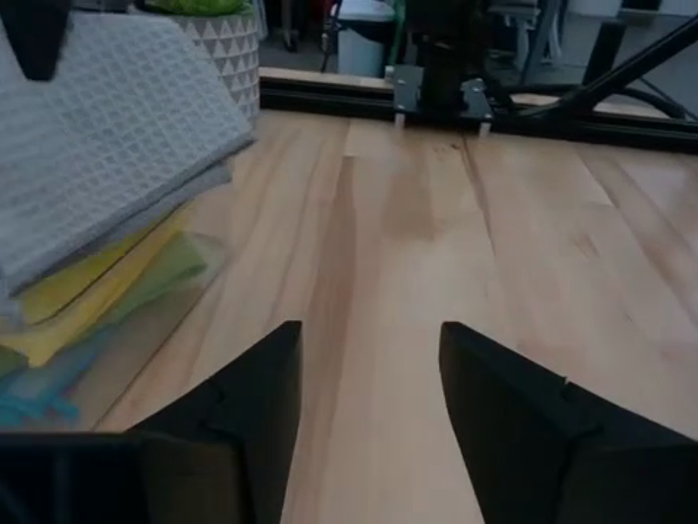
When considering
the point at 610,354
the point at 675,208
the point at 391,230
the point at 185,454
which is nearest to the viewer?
the point at 185,454

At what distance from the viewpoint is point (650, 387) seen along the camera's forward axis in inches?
11.37

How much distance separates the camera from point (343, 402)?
0.261 meters

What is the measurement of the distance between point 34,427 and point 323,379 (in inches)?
5.91

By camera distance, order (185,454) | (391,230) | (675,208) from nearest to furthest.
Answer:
(185,454) < (391,230) < (675,208)

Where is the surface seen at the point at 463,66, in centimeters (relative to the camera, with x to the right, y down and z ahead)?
(13.8, -23.8, 57.7)

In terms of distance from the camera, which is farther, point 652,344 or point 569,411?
point 652,344

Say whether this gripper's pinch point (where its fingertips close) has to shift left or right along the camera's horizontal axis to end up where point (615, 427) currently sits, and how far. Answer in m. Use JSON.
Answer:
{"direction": "right", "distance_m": 0.027}

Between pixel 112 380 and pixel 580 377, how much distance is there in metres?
0.277

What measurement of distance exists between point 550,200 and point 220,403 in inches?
18.69

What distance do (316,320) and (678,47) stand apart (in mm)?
527

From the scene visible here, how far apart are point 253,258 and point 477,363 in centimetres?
29.3

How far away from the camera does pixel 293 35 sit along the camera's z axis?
11.699 ft

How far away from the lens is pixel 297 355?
9.2 cm

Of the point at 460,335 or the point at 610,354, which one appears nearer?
the point at 460,335

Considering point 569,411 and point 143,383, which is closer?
point 569,411

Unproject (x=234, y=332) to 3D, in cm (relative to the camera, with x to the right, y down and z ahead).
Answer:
(-7.3, 4.5, 29.7)

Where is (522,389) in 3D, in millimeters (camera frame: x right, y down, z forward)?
(26, 19, 72)

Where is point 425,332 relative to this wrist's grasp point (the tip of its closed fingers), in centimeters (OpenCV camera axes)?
(4.2, 2.6, 20.1)

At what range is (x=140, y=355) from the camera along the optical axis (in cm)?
27.4

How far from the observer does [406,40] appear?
59.8 centimetres

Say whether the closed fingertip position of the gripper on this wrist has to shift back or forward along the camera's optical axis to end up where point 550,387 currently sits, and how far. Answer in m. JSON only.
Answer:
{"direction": "back", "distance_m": 0.036}

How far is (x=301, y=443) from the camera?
23.9 centimetres

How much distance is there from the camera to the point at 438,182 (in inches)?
19.22

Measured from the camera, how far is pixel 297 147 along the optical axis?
0.527 metres

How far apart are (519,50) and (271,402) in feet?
8.713

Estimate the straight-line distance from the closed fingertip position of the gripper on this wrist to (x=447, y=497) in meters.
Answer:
0.151
